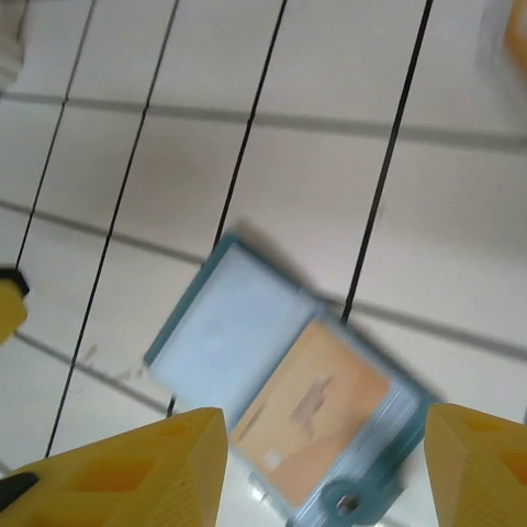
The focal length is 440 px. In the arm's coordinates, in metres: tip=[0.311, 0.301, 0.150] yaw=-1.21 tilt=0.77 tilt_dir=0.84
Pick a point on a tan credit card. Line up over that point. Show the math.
Tan credit card: pixel (324, 390)
Where the gripper would land: (438, 386)
Error right in the picture ≈ -0.057 m
Error up in the picture ≈ -0.002 m
Picture right, in the arm's axes = (cos(yaw), sin(yaw)) = (cos(-1.21), sin(-1.21)) = (0.353, -0.936)
Picture up, in the arm's axes = (-sin(yaw), cos(yaw)) = (0.936, 0.353)
Move = error right × picture right + error up × picture up = -0.057 × (0.353, -0.936) + (-0.002) × (0.936, 0.353) = (-0.022, 0.053) m
Target = tip + move = (0.311, 0.301) + (-0.022, 0.053) = (0.289, 0.354) m
Length of the move = √((-0.022)² + 0.053²) = 0.057 m
Lined up already (within 0.02 m)? 0.057 ≥ 0.02, so no
